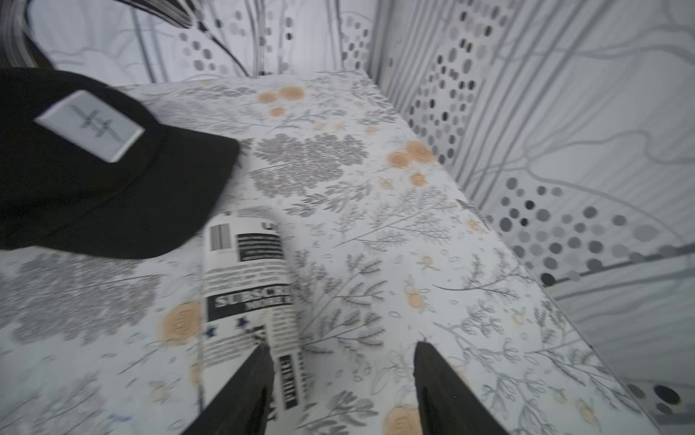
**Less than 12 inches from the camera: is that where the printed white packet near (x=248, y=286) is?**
yes

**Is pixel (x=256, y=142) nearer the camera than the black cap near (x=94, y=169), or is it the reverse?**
black cap near (x=94, y=169)

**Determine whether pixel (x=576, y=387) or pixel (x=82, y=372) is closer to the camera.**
pixel (x=82, y=372)

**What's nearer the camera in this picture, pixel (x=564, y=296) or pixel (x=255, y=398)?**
pixel (x=255, y=398)

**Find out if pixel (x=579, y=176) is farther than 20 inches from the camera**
no

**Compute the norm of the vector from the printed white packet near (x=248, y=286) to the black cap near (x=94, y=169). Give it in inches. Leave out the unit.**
6.3

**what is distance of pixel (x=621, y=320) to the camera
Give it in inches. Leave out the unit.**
9.1

